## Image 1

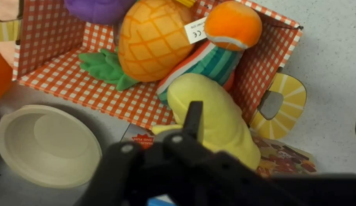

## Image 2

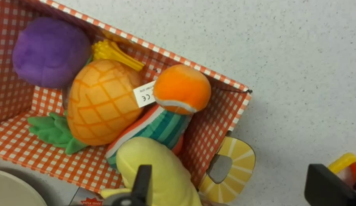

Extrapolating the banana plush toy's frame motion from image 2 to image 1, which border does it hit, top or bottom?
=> Top.
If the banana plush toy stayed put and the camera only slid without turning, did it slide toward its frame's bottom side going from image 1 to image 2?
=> No.
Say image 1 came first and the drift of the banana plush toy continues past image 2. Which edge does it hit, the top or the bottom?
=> The bottom.
